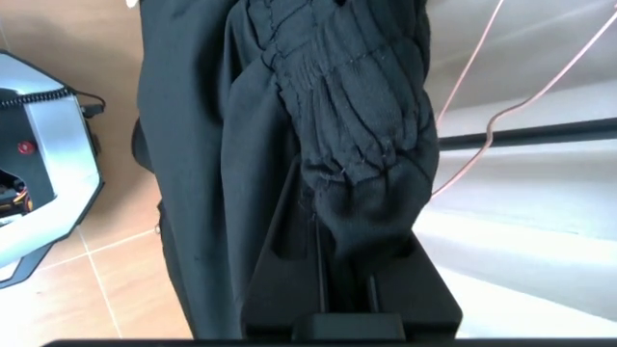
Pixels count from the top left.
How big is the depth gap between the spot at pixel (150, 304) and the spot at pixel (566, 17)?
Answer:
59.9 centimeters
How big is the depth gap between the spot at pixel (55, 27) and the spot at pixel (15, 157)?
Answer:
20.9 centimeters
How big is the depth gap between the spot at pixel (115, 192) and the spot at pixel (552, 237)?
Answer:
46.2 centimeters
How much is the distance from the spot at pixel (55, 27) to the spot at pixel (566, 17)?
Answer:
123.4 centimeters
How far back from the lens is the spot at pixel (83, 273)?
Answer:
96.9 centimeters
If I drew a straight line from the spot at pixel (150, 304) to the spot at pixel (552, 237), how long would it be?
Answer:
114.6 centimeters
